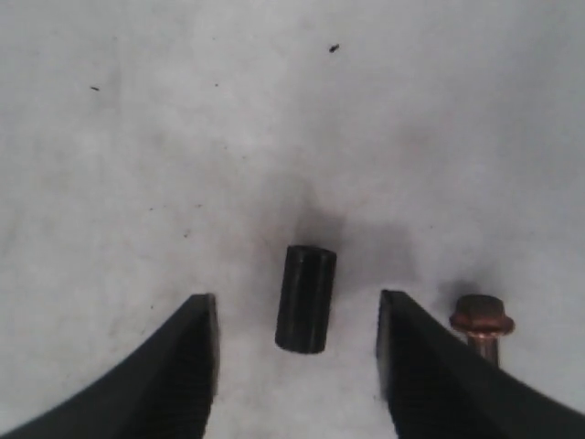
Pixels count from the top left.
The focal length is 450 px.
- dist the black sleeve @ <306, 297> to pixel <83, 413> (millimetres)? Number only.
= 100
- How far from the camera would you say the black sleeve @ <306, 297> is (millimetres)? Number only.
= 161
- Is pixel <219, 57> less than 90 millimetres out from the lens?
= No
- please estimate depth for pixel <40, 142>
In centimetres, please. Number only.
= 17
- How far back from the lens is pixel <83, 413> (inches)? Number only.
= 3
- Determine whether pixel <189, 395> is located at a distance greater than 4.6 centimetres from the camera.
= Yes
